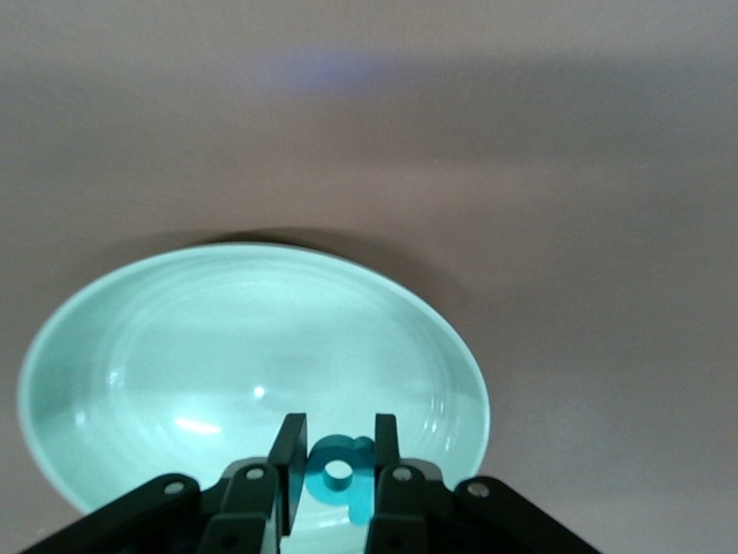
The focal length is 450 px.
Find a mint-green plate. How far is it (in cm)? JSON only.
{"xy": [173, 366], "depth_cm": 20.0}
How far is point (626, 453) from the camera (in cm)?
24.9
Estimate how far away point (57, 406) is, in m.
0.190
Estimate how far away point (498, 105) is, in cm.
15.7
